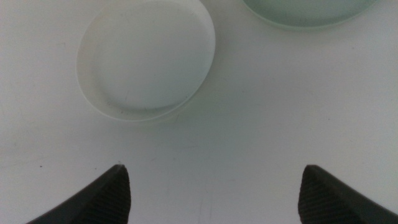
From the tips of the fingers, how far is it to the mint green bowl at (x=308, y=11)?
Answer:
Approx. 299 millimetres.
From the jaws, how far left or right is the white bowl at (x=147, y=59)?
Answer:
76 millimetres left.
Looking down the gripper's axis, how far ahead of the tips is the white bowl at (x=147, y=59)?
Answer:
Approx. 272 millimetres.
